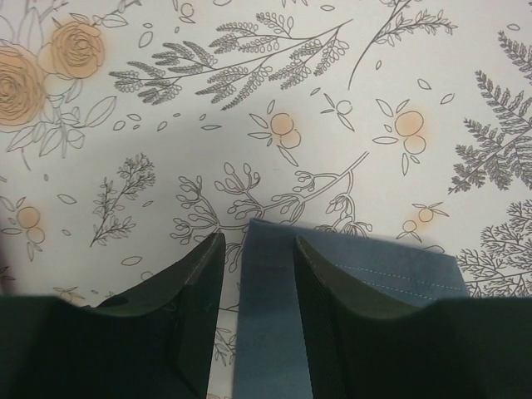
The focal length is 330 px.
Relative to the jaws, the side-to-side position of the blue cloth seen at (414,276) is 7.4cm right.
